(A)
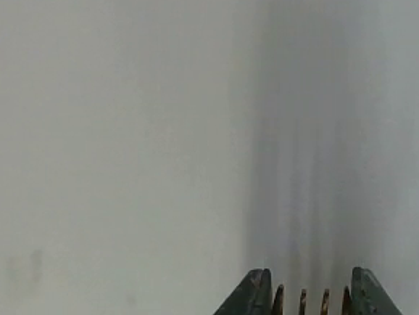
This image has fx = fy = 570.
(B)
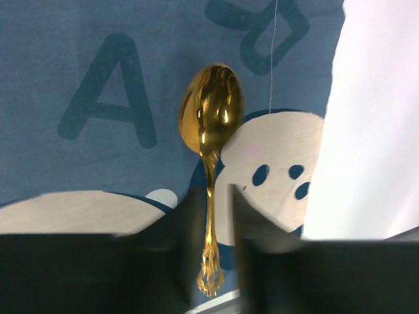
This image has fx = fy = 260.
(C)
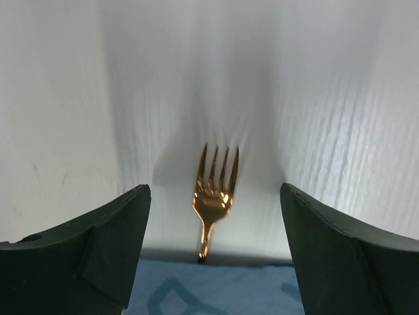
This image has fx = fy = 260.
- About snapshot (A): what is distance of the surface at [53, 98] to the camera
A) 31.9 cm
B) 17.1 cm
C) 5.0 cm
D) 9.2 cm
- B)
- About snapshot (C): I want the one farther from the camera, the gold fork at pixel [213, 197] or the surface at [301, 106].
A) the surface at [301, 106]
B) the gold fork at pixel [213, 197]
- B)
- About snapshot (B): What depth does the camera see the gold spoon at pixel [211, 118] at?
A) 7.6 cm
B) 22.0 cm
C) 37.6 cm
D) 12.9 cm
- D)
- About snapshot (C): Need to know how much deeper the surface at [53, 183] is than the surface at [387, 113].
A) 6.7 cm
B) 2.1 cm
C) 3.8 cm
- C)
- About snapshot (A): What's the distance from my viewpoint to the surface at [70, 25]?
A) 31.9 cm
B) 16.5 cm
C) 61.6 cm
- B)
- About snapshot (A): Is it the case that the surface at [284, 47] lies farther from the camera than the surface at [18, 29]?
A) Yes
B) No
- B)
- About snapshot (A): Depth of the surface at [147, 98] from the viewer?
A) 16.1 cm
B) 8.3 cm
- A)
